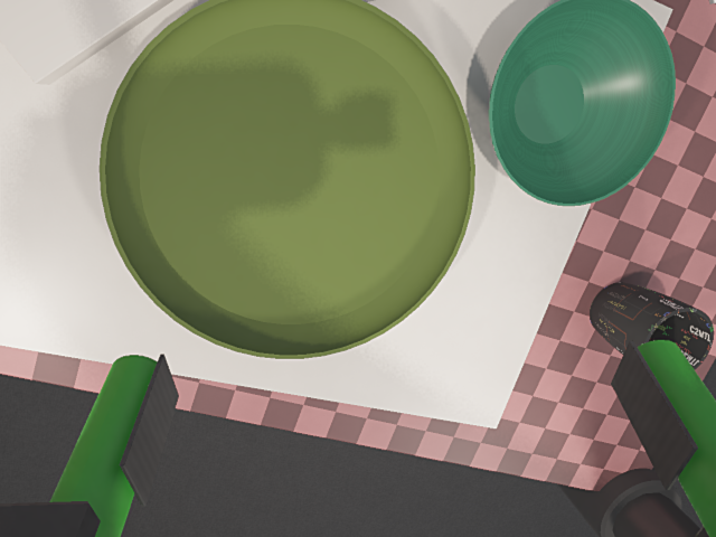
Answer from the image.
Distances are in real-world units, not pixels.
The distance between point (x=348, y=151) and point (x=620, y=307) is 0.247 meters.
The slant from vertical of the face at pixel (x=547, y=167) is 47 degrees.
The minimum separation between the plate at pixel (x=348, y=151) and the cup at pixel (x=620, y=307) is 0.144 meters.
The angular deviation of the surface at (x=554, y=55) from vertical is 50 degrees.
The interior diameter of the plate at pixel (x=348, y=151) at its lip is 0.238 meters.
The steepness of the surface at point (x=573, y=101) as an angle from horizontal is 0 degrees.
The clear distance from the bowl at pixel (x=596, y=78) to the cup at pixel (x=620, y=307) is 0.094 meters.
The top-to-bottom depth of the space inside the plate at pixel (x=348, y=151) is 0.019 meters.
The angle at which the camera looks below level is 69 degrees.
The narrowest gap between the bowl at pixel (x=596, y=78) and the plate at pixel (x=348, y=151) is 0.014 meters.
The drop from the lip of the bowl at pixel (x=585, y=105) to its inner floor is 0.043 meters.
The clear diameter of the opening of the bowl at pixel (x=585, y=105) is 0.130 meters.
